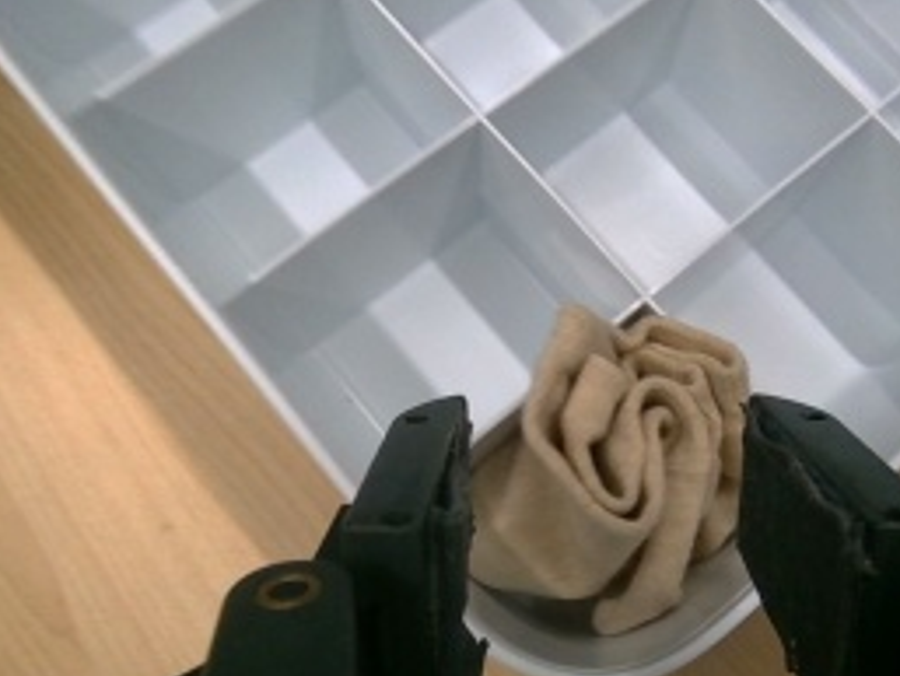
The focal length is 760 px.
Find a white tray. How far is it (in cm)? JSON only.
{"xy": [845, 169], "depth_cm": 21.3}
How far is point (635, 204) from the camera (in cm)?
24.5
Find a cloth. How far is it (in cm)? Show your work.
Position in the image: (607, 492)
Endpoints: (564, 597), (679, 323)
Span in pixels = √((679 − 564)² + (597 − 323)²) = 297 px
Real span ≈ 6.6 cm
Depth = focal length × real span / span in pixels = 760 × 6.6 / 297 = 16.9 cm
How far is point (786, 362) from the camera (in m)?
0.236
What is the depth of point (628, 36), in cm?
20.9
